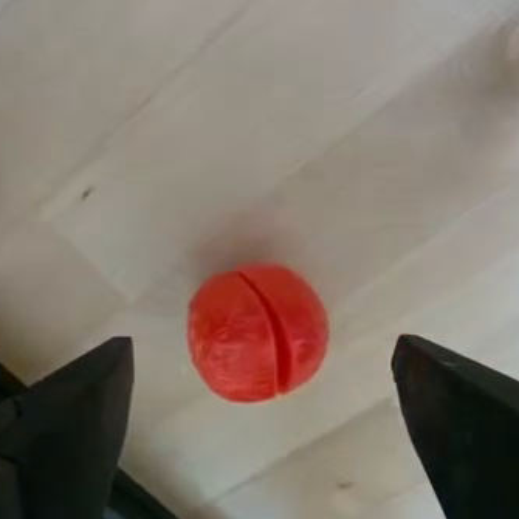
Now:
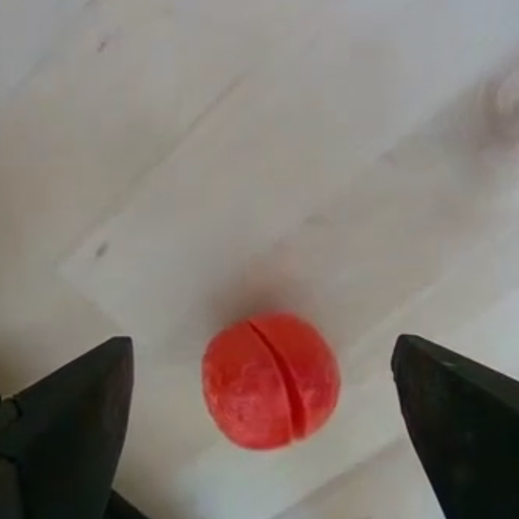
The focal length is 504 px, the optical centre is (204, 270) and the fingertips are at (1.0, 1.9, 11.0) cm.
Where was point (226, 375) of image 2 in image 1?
[213, 323]
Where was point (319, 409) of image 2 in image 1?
[307, 363]
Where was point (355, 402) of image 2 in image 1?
[345, 358]
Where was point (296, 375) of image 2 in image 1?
[286, 328]
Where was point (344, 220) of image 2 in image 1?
[340, 171]
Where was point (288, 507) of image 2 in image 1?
[270, 465]
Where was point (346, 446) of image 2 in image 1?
[331, 403]
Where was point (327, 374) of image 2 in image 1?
[317, 328]
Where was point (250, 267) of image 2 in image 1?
[239, 216]
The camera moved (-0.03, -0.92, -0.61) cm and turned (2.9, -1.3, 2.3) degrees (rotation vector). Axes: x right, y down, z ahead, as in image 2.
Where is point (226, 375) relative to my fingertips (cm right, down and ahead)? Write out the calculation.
In image 1: (213, 323)
Lens distortion: small
With the camera's turn undone = (213, 323) rotated by (-2.9, 1.3, -2.3) degrees = (227, 348)
Parallax in y = 348 - 375 = -27 px
Pixels from centre = 348 - 270 = 78 px
Depth = (focal length * move down - pixels from centre * move ahead) / parallax = (504 * (-0.92) - 78 * (-0.61)) / (-27) = (-463.68 - (-47.58)) / (-27) = -416.1 / (-27) = 15.4 cm
Right of the camera = (x - centre x) * depth / focal length = (226 - 204) * 15.4 / 504 = 0.7 cm
Down from the camera = (y - centre y) * depth / focal length = (375 - 270) * 15.4 / 504 = 3.2 cm
Offset = (right, down, depth) - fingertips = (0.7, 3.2, 15.4) - (1.0, 1.9, 11.0) = (-0.3, 1.3, 4.4) cm
Is that point where the fingertips would close? no
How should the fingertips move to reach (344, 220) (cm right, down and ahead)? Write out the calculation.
In image 1: (340, 171)
Lens distortion: small
With the camera's turn undone = (340, 171) rotated by (-2.9, 1.3, -2.3) degrees = (348, 191)
Parallax in y = 191 - 220 = -29 px
Pixels from centre = 191 - 270 = -79 px
Depth = (focal length * move down - pixels from centre * move ahead) / parallax = (504 * (-0.92) - (-79) * (-0.61)) / (-29) = (-463.68 - 48.19) / (-29) = -511.87 / (-29) = 17.7 cm
Right of the camera = (x - centre x) * depth / focal length = (344 - 204) * 17.7 / 504 = 4.9 cm
Down from the camera = (y - centre y) * depth / focal length = (220 - 270) * 17.7 / 504 = -1.8 cm
Offset = (right, down, depth) - fingertips = (4.9, -1.8, 17.7) - (1.0, 1.9, 11.0) = (3.9, -3.7, 6.7) cm
Is that point where the fingertips would close? no
